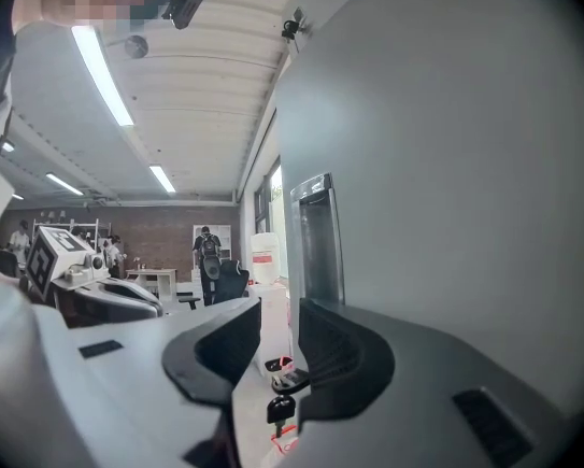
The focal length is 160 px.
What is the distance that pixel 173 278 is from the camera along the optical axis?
359.3 centimetres

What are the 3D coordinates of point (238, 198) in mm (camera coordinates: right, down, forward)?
(-1488, -978, 4268)

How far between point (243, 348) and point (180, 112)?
8.195 ft

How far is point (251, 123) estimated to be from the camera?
191.5 cm

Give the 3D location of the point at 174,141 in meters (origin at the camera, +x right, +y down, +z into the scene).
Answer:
(-1.834, -1.439, 1.948)

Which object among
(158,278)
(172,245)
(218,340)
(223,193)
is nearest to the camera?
(218,340)

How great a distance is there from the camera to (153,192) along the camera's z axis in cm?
340.0

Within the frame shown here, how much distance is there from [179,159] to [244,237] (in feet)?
7.242

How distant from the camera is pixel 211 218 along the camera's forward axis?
413.6 centimetres

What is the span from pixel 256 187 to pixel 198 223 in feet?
6.328

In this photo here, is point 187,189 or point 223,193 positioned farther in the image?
point 223,193

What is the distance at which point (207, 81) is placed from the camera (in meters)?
1.139

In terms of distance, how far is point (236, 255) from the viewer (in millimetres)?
4348

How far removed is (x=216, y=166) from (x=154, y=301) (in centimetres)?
340.2

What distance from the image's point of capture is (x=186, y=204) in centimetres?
388.6

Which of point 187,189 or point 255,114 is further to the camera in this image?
point 187,189

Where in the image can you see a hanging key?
(282, 403)

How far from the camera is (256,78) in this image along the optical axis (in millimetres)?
1232
